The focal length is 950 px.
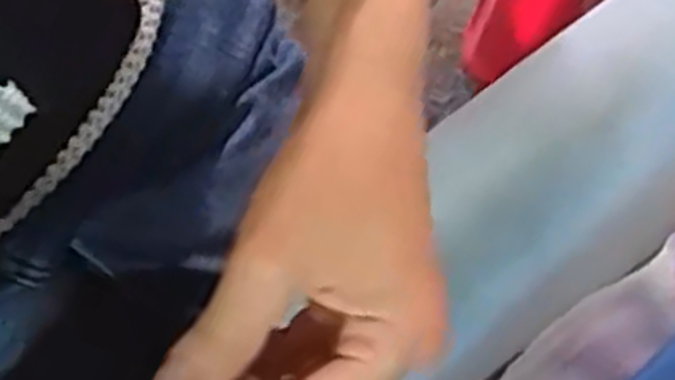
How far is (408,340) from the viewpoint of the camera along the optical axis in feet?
0.875

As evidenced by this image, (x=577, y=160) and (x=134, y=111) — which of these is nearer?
(x=577, y=160)

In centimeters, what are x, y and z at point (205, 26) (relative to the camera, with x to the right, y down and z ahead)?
(-6.4, -8.1, 48.1)

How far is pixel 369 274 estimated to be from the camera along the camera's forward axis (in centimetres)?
26.6

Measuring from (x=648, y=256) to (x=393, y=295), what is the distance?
0.143 meters

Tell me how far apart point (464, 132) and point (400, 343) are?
0.138 meters

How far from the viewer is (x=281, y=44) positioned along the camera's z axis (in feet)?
1.698

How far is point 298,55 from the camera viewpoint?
51.9 centimetres

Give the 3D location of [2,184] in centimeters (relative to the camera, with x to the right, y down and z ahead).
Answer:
(-13.0, -0.2, 39.1)

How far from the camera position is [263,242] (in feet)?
0.876

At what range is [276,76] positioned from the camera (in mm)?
499

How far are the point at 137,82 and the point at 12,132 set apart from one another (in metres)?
0.087

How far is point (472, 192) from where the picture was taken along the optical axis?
0.374 metres

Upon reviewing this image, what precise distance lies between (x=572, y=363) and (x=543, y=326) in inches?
0.74

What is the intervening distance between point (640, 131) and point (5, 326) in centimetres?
32.7

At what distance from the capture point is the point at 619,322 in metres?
0.363

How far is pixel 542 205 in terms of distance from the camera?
0.369 m

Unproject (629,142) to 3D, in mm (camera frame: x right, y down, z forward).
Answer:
(117, -19, 371)

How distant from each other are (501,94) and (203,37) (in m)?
0.164
